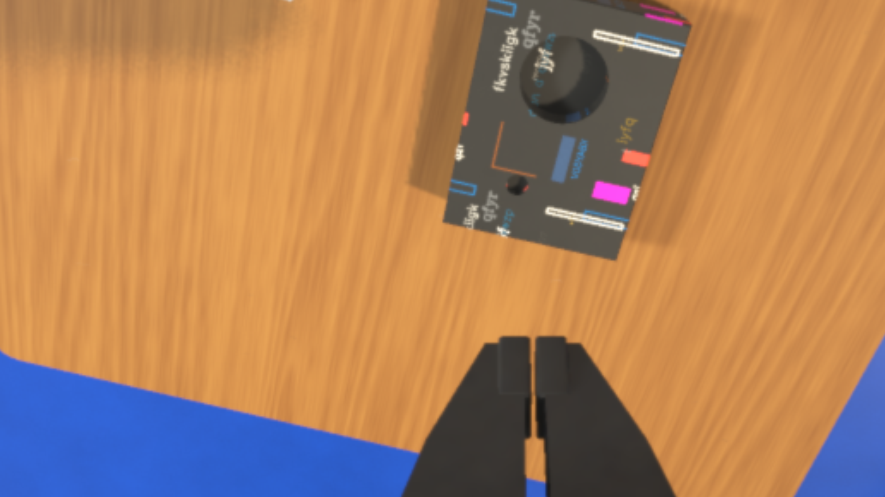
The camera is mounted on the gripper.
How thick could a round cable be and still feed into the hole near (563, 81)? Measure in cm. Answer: 2.4 centimetres
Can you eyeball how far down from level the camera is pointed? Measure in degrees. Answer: 62°
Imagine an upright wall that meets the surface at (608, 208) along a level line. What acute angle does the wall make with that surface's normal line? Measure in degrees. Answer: 0°
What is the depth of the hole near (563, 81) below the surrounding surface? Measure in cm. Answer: 0.8 centimetres
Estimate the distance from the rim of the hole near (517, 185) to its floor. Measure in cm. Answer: 0.3 centimetres
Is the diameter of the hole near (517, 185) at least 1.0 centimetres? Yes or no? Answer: no
